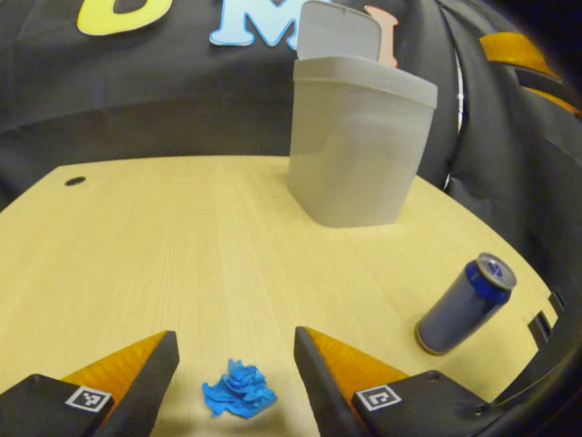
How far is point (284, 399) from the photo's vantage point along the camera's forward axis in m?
0.166

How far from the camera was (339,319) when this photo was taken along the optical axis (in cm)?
26.0

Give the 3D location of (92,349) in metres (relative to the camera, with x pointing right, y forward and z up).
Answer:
(-0.183, 0.156, -0.147)

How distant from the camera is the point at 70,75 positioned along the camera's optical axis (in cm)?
39.0

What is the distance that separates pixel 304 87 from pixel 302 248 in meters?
0.307

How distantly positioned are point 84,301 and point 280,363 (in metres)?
0.233

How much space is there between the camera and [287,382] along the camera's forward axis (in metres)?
0.183

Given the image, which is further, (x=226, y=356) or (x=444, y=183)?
(x=444, y=183)

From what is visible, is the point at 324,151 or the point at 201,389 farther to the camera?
the point at 324,151

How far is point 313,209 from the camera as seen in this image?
0.436m

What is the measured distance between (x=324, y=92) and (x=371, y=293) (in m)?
0.323

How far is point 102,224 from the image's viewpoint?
33.4 cm

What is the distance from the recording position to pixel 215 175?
0.573 meters

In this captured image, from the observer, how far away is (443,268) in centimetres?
37.3

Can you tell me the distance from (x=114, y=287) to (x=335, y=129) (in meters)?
0.375

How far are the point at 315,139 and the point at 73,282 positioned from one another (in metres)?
0.426

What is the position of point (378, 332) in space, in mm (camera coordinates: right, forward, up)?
(107, 248, -141)

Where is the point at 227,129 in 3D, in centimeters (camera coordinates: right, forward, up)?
(-17.1, 67.6, 29.7)

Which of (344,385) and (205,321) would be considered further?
(205,321)

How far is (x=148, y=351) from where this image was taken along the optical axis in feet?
0.328

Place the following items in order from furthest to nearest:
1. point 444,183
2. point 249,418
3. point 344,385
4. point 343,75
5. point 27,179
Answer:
point 444,183
point 27,179
point 343,75
point 249,418
point 344,385

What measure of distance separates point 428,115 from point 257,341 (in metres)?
0.451

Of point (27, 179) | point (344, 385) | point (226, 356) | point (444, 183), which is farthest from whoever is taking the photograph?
point (444, 183)
